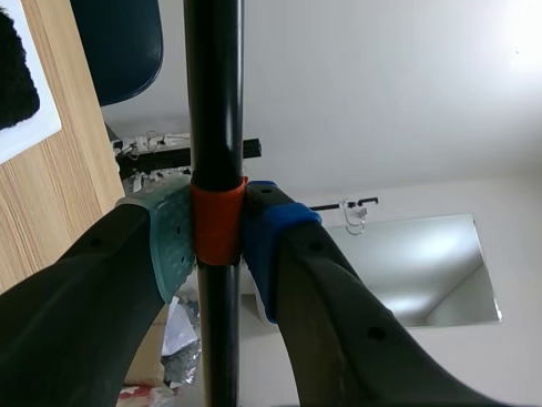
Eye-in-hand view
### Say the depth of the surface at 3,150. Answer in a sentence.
The distance from the camera to the surface at 3,150 is 0.27m.

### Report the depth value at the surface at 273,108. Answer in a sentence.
Relative to the camera, the surface at 273,108 sits at a depth of 1.89m.

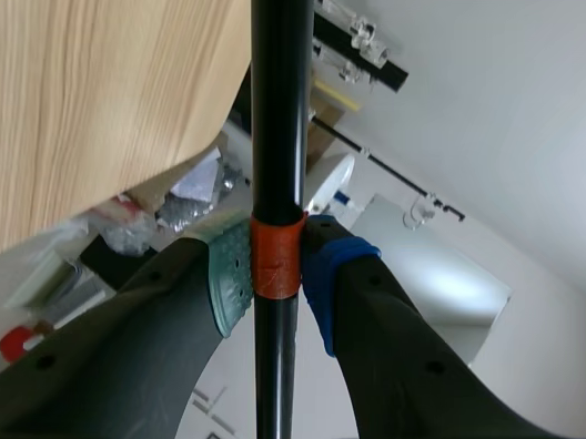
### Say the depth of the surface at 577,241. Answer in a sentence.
The distance from the camera to the surface at 577,241 is 1.91m.

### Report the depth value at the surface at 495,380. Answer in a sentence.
Relative to the camera, the surface at 495,380 sits at a depth of 2.18m.

